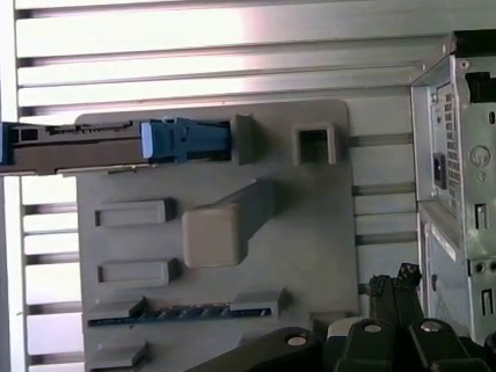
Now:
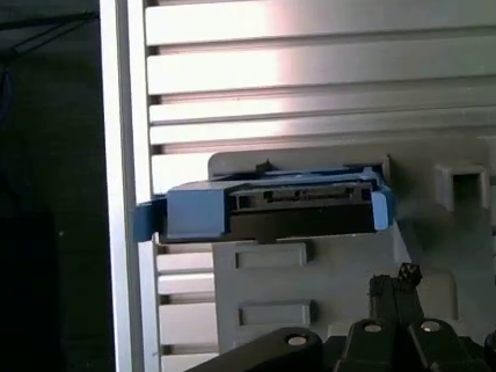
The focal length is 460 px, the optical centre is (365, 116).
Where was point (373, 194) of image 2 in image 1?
[143, 124]
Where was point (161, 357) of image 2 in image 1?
[27, 317]
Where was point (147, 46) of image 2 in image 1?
[17, 10]
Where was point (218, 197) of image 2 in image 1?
[1, 130]
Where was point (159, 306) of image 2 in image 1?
[25, 266]
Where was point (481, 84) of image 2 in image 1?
[345, 47]
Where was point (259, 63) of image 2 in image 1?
[127, 27]
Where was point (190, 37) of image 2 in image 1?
[60, 1]
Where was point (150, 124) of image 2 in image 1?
[18, 86]
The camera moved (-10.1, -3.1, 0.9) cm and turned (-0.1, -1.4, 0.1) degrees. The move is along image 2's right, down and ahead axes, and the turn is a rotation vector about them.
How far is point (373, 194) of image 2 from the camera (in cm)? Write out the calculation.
Same point in image 1: (143, 124)
Lens distortion: small
Corrected for the turn = (143, 124) rotated by (0.1, 1.4, -0.1) degrees = (157, 123)
Disparity in x = 157 - 373 = -216 px
Pixels from centre = 157 - 365 = -208 px
Depth = (focal length * move right - pixels from centre * move ahead) / disparity = (460 * (-10.1) - (-208) * 0.9) / (-216) = (-4646 - (-187.2)) / (-216) = -4458.8 / (-216) = 20.6 cm
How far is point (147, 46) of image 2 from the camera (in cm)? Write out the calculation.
Same point in image 1: (17, 10)
Lens distortion: too large to triangulate
Depth by eye ≈ 37.0 cm
